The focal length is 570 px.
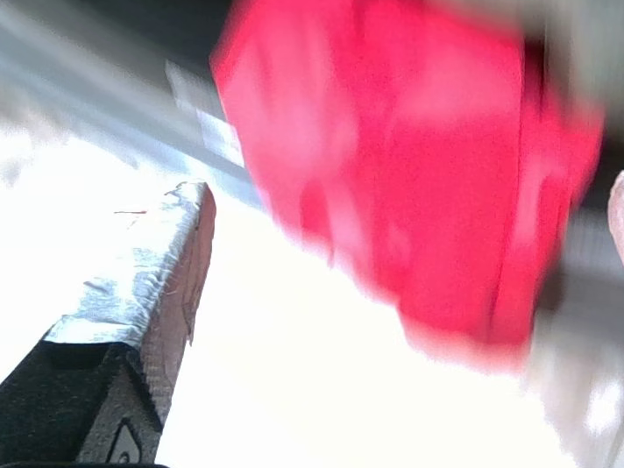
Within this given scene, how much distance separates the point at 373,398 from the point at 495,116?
0.444 m

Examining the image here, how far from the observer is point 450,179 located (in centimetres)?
20.1

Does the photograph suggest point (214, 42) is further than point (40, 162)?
No

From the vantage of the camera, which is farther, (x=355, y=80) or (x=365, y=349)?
(x=365, y=349)

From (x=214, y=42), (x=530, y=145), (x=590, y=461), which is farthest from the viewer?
(x=590, y=461)

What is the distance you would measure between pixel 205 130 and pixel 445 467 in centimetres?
42.8

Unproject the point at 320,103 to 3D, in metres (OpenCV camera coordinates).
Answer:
(0.003, -0.050, 0.217)

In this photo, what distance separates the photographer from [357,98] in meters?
0.210

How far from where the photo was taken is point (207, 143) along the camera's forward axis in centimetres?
30.9

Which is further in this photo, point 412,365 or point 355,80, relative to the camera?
point 412,365

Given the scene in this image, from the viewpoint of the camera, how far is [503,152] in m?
0.189

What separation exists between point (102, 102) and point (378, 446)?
426 mm

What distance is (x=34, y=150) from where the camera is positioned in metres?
0.677

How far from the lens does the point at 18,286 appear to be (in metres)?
0.655

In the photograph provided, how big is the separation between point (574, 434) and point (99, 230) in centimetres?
54.7

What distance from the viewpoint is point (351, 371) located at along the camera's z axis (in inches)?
23.13

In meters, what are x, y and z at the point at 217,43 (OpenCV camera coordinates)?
(-0.043, -0.087, 0.258)

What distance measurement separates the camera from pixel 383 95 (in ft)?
0.674

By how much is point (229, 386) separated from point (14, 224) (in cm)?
30.8

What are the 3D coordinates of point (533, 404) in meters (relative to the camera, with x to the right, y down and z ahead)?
(0.224, 0.173, 0.556)

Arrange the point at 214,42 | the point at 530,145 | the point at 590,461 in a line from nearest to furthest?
1. the point at 530,145
2. the point at 214,42
3. the point at 590,461

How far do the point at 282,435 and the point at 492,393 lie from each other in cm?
21.8

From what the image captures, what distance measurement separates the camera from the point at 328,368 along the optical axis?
1.941 feet
